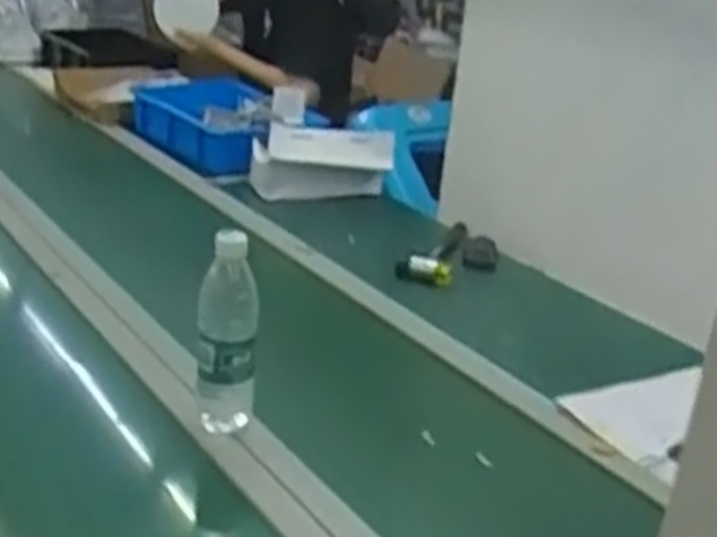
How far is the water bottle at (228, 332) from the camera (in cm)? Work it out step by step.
Edges: (229, 228), (225, 435)
Physical span ≈ 22.8 cm
Span in the image = √((229 − 225)² + (435 − 228)²) = 207 px
Focal length ≈ 1030 px
Depth = focal length × physical span ÷ span in the image = 1030 × 22.8 ÷ 207 = 113.4 cm
